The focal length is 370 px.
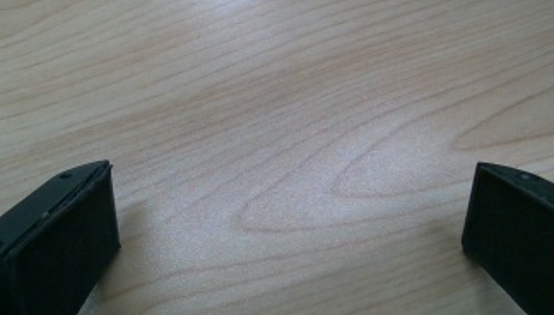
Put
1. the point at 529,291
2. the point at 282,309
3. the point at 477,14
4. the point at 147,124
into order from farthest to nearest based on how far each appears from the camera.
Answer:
the point at 477,14 → the point at 147,124 → the point at 282,309 → the point at 529,291

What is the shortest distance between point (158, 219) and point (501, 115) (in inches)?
4.27

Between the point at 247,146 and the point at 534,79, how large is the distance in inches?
3.84

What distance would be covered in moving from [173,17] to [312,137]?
68mm

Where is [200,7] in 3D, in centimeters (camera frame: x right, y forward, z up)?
(-2.8, 13.4, 5.5)

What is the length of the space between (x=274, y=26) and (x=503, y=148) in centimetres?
8.3

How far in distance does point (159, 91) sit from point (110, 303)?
64 mm

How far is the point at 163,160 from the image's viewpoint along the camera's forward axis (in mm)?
106

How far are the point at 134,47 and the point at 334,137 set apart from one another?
0.244 ft

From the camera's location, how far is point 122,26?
5.04 inches

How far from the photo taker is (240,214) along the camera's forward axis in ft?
0.330

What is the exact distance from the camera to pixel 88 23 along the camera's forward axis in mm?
128

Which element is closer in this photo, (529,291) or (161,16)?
(529,291)

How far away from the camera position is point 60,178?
0.073 meters

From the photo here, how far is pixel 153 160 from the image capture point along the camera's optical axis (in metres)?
0.106

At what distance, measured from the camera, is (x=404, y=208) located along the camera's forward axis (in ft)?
0.341

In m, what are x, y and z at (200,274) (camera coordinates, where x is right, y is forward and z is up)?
(-0.019, 0.093, -0.030)

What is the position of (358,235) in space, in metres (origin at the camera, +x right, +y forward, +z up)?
(0.021, 0.100, -0.021)

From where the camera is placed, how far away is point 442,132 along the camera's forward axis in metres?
0.115

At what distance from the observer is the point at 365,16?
136 mm

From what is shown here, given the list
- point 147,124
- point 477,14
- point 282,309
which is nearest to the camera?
point 282,309

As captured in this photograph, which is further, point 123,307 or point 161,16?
point 161,16

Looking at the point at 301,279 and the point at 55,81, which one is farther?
the point at 55,81
